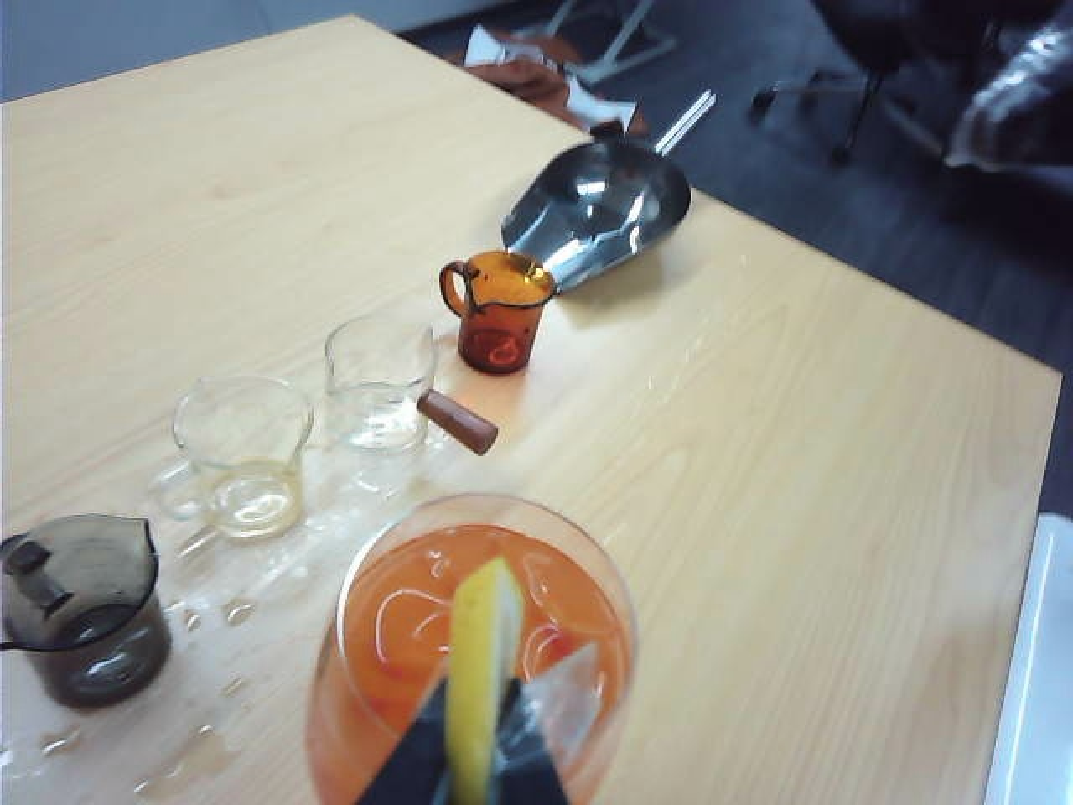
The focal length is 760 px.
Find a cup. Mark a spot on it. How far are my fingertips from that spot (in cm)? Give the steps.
Where the fingertips would meet: pixel (476, 709), depth ~ 9.5 cm
Cup: pixel (508, 289), depth ~ 48.3 cm
Ahead = object depth - fingertip depth = 48.3 - 9.5 = 38.8 cm
Right of the fingertips ~ -1.7 cm
Down from the fingertips ~ -11.1 cm
Distance = sqrt(ahead**2 + right**2 + down**2) = sqrt(38.8**2 + (-1.7)**2 + (-11.1)**2) = 40.4 cm
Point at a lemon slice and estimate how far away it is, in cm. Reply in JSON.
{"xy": [487, 611], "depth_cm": 9.6}
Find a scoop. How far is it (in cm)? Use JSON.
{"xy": [606, 200], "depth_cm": 64.2}
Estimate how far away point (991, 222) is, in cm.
262.2
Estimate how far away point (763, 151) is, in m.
2.66
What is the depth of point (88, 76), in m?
1.76
